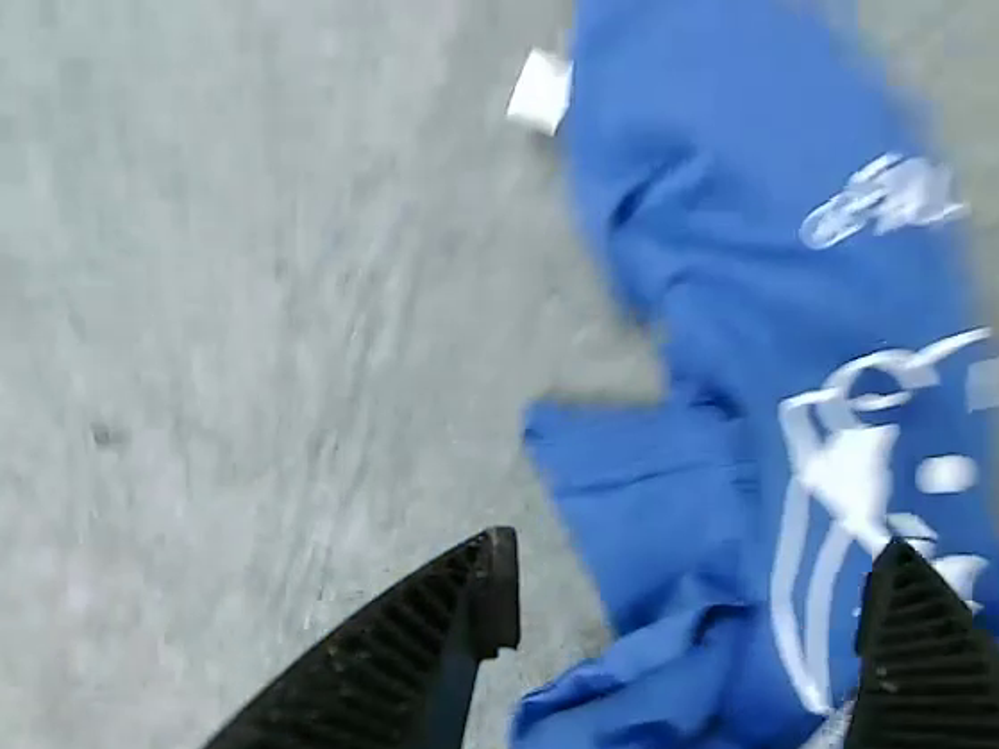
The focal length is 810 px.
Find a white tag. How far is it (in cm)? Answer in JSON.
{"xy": [537, 84], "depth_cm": 26.1}
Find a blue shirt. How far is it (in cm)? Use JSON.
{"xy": [767, 356], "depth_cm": 24.0}
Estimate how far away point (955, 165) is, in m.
0.262
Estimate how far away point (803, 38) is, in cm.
25.3
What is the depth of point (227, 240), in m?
0.260
